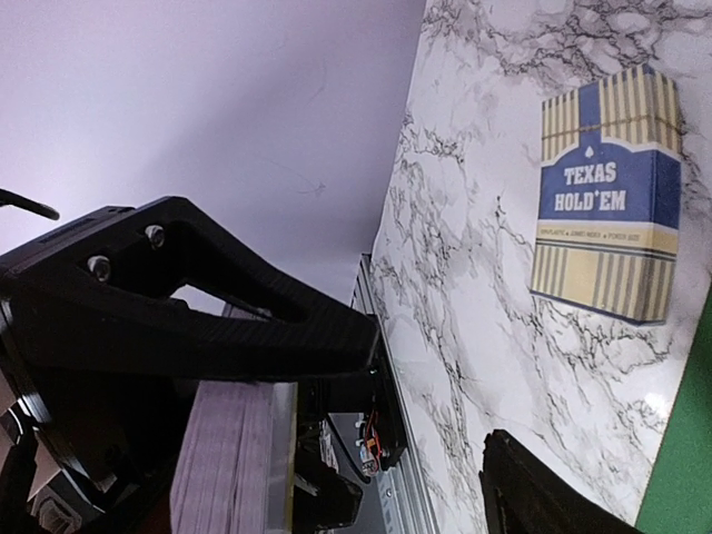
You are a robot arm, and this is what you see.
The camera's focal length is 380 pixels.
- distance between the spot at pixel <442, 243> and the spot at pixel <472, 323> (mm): 83
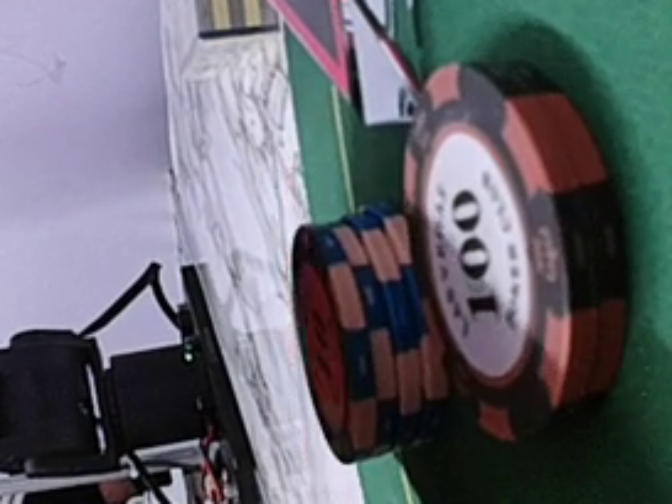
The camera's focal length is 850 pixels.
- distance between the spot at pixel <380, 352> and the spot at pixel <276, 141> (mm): 117
